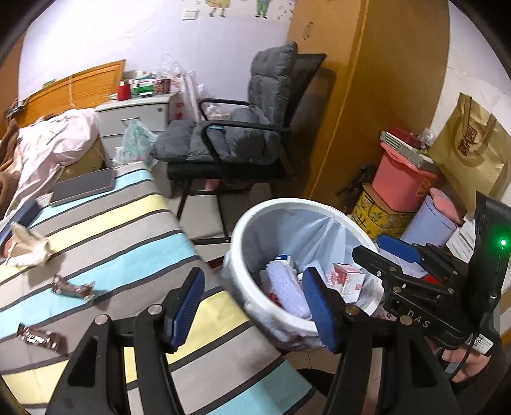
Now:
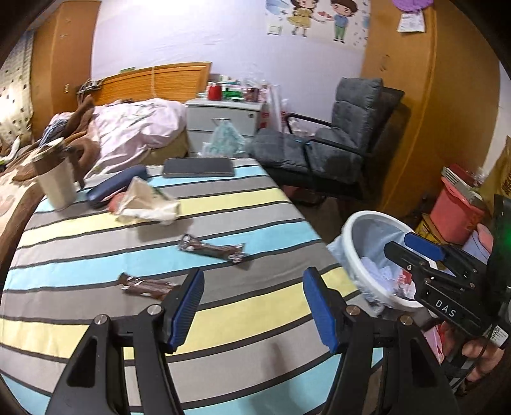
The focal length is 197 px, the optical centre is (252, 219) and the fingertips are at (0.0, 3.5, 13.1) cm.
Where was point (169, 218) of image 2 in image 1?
[40, 261]
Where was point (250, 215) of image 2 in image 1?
[115, 238]
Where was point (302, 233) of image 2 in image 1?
[171, 252]
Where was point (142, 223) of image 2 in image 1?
[29, 268]
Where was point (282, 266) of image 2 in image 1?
[140, 302]
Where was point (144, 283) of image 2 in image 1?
[32, 333]
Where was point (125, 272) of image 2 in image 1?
[21, 322]
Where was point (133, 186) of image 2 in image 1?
[14, 232]
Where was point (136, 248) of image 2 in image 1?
[26, 295]
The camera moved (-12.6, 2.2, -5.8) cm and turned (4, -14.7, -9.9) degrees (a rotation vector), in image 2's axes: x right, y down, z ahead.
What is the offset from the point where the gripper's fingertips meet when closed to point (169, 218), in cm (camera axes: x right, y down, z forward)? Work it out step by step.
Same point in image 1: (40, 261)
Lens distortion: too large to triangulate
Depth by eye ~ 25.8 cm
Right of the camera ~ -11.6 cm
Down from the camera ~ -0.1 cm
From the fingertips = (right, down, depth) - fingertips = (-11.6, -0.1, 25.8) - (0.0, 3.5, 13.1) = (-11.6, -3.6, 12.7) cm
Between the fingers? no
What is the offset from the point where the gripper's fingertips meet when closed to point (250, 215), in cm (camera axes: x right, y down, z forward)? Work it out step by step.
Same point in image 1: (115, 238)
Lens distortion: too large to triangulate
Depth by eye ~ 32.2 cm
Right of the camera = (x - centre x) * depth / focal length = (250 - 252) * 32.2 / 197 = -0.3 cm
Down from the camera = (y - centre y) * depth / focal length = (215 - 219) * 32.2 / 197 = -0.7 cm
From the fingertips = (right, down, depth) - fingertips = (-0.3, -0.7, 32.2) - (0.0, 3.5, 13.1) = (-0.3, -4.2, 19.1) cm
Between the fingers? no
